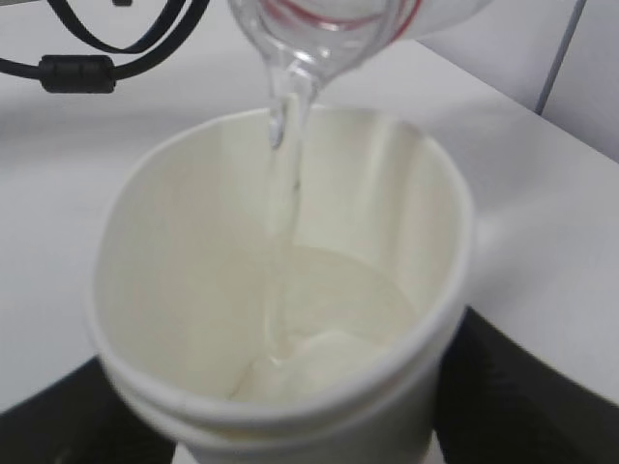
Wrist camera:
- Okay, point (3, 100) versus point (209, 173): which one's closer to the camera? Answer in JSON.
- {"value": "point (209, 173)"}
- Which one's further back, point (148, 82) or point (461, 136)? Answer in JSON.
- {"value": "point (148, 82)"}
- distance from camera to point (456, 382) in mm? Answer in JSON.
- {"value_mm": 89}
